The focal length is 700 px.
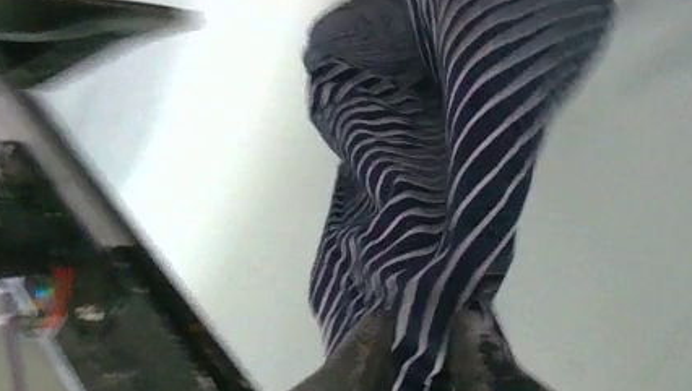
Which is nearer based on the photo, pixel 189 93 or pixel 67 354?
pixel 189 93

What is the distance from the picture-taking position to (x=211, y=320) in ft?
1.739

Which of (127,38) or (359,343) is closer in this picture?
(359,343)

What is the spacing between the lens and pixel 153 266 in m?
0.589

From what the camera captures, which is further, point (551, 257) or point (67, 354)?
point (67, 354)

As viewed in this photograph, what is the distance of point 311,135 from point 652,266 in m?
0.237

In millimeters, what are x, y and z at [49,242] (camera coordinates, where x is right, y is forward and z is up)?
(-243, 606, -40)

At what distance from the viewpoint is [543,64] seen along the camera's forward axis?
0.177m

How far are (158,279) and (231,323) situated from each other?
10.1cm

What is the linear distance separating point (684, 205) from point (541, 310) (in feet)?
0.312

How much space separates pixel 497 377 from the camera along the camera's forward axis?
0.098 meters

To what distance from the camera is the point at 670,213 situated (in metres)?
0.336

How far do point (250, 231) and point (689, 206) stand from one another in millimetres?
297

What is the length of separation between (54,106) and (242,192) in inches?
9.51

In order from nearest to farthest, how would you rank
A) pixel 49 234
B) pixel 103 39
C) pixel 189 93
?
pixel 103 39, pixel 189 93, pixel 49 234

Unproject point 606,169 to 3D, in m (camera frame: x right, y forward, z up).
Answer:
(0.137, 0.356, 0.014)

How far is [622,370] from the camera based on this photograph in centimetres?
34.7

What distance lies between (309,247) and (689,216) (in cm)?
24.4

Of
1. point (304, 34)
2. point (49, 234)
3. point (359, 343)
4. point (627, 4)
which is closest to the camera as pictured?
point (359, 343)

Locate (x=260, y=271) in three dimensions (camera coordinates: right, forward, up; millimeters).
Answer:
(-59, 501, -54)

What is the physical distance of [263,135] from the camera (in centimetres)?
50.2

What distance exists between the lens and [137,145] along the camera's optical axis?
584 mm

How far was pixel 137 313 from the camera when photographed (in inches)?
22.63
